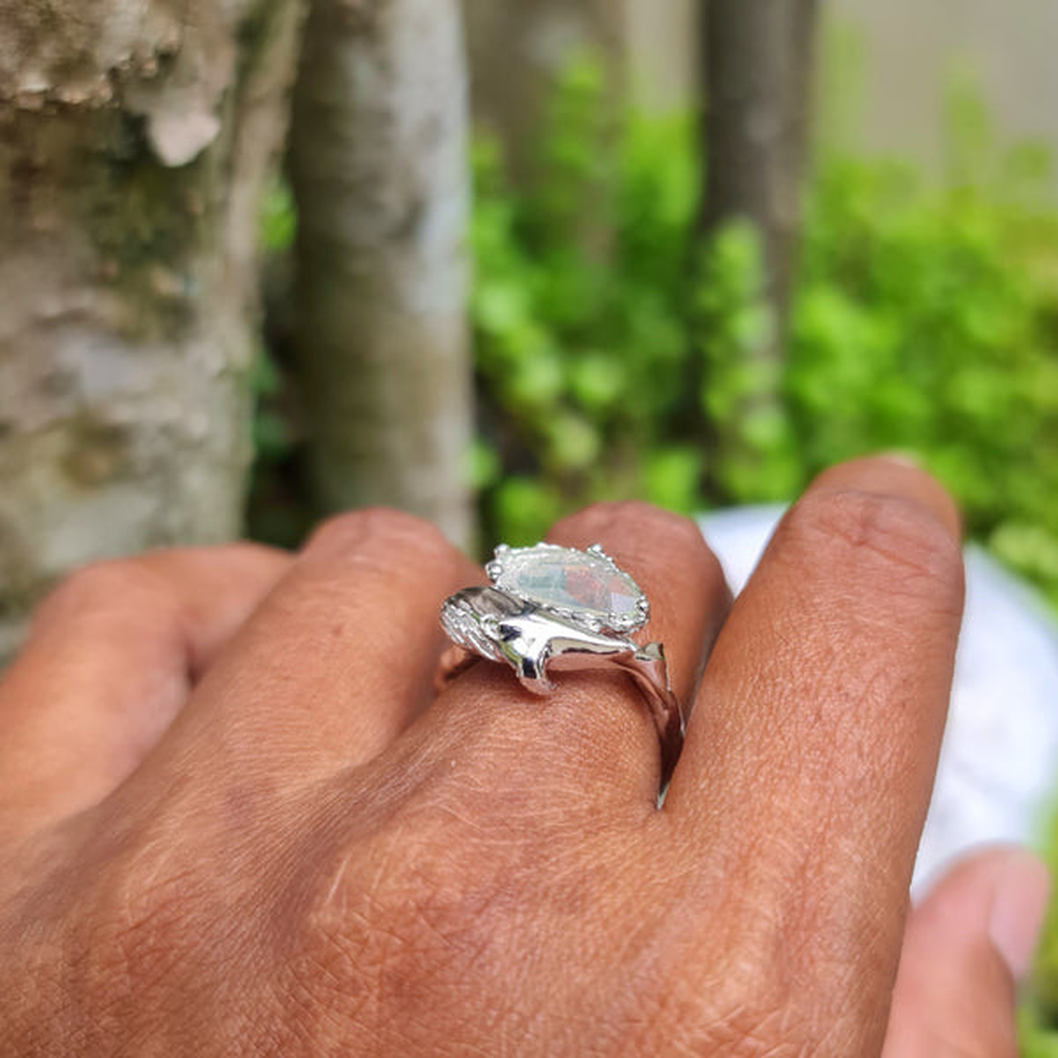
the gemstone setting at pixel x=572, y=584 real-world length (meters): 0.014
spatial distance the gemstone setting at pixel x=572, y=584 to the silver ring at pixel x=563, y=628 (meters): 0.008
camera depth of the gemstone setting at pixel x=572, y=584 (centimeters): 15.8
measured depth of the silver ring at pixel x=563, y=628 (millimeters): 151
